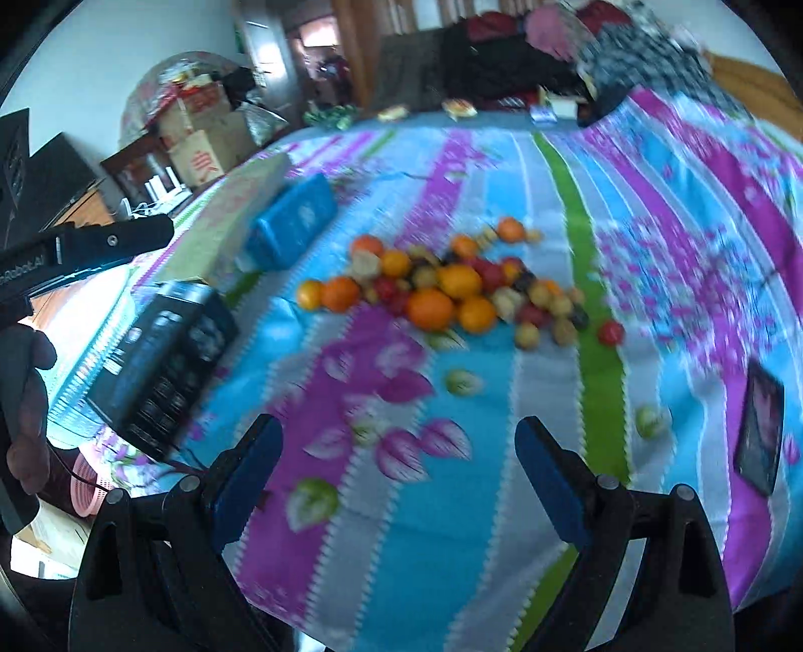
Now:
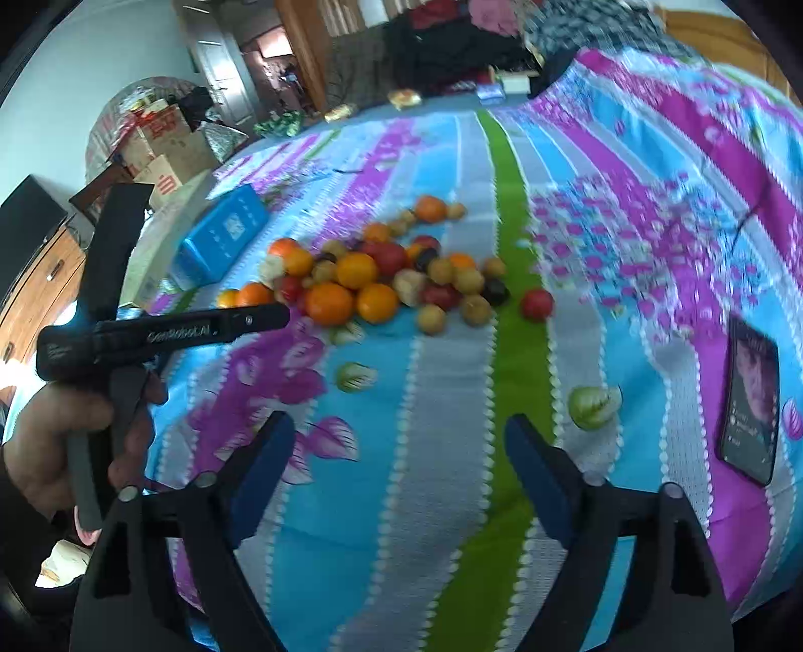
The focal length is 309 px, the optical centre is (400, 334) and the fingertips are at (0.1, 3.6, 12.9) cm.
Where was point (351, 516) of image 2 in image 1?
[465, 511]
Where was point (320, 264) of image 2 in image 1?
[421, 270]
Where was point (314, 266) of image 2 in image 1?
[414, 271]
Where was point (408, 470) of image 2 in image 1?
[517, 469]
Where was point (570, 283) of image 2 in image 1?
[634, 317]
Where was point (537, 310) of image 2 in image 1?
[612, 339]
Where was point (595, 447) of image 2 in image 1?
[653, 454]
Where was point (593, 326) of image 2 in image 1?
[652, 357]
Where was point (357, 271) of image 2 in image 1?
[462, 283]
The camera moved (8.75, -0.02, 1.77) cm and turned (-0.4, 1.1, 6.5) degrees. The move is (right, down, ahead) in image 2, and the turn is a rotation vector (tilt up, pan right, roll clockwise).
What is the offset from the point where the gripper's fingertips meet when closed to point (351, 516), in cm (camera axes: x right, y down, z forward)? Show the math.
Match in image 1: (465, 511)
Lens distortion: too large to triangulate
Depth ≈ 17.1 cm
Right of the camera ≈ -3.2 cm
Down from the camera ≈ 11.7 cm
From the fingertips = (right, down, depth) − fingertips = (-3.2, 11.7, 17.1) − (0.1, 3.6, 12.9) = (-3.3, 8.1, 4.2) cm
Between the fingers? no
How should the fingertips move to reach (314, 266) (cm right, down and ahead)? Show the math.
Match in image 1: (414, 271)
Lens distortion: small
Without the rotation = (414, 271) rotated by (0.4, -1.1, -6.5) degrees = (401, 268)
Disparity in x = 401 − 314 = 87 px
Pixels from centre = 401 − 400 = 1 px
Depth = (focal length × move right − pixels from centre × move ahead) / disparity = (309 × 8.75 − 1 × 1.77) / 87 = (2703.75 − 1.77) / 87 = 2701.98 / 87 = 31.1 cm
Right of the camera ≈ -9.0 cm
Down from the camera ≈ -7.1 cm
From the fingertips = (right, down, depth) − fingertips = (-9.0, -7.1, 31.1) − (0.1, 3.6, 12.9) = (-9.1, -10.7, 18.2) cm
Between the fingers? no
